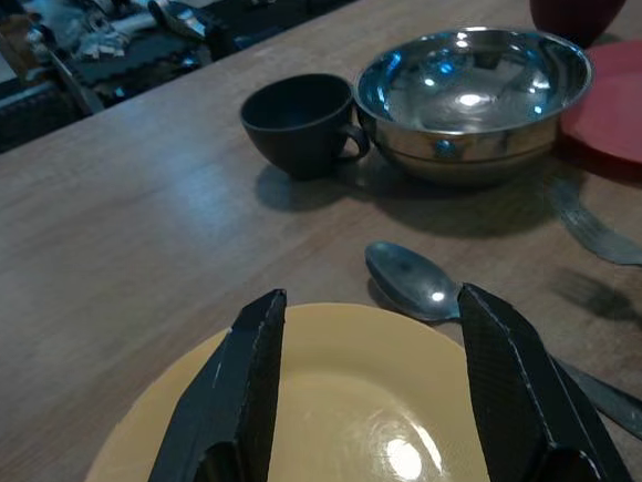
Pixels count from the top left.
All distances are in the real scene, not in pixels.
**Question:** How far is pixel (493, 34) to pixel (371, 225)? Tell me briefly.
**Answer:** About 20.0 centimeters, straight-line.

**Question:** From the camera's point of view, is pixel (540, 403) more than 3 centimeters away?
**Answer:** Yes.

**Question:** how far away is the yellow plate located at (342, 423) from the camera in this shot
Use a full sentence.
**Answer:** The camera is 23.4 centimeters from the yellow plate located at (342, 423).

